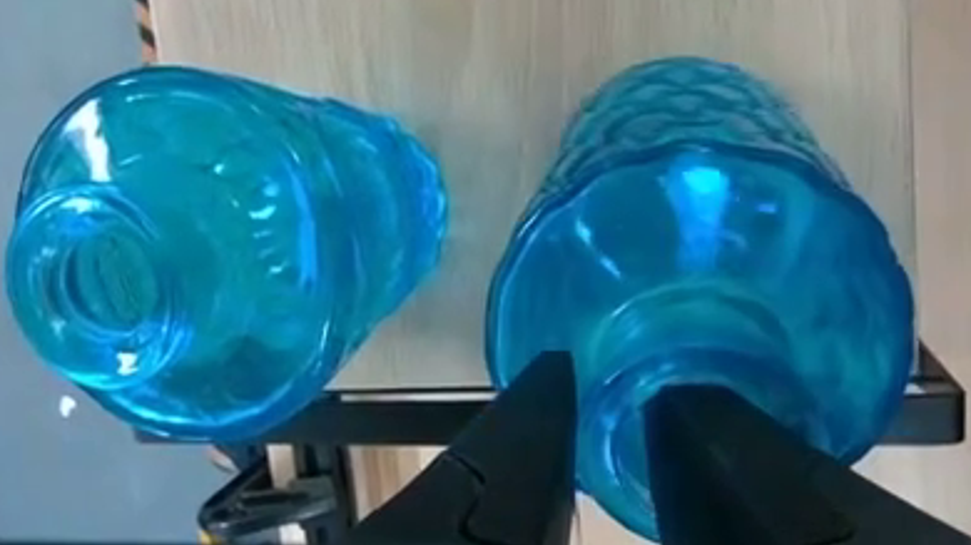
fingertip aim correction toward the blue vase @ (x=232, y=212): 63 mm to the left, 14 mm up.
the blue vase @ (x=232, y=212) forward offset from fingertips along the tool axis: 34 mm.
